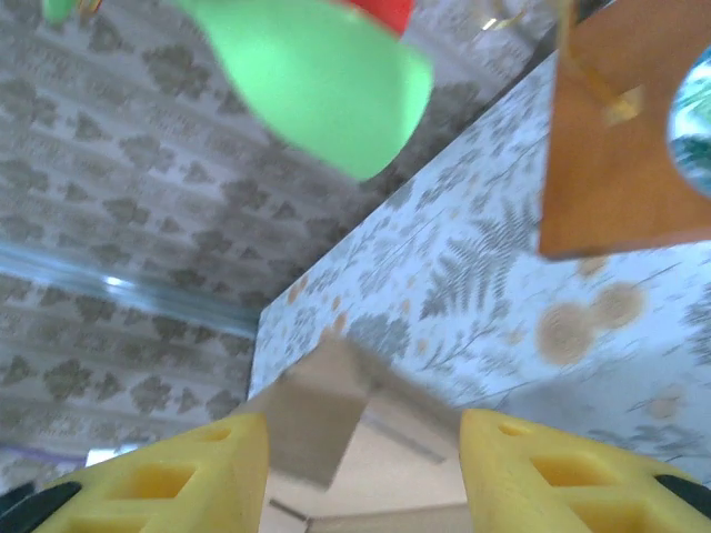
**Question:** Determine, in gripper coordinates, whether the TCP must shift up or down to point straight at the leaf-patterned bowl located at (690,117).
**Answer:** Up.

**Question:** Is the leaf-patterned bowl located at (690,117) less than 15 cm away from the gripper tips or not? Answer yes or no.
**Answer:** No.

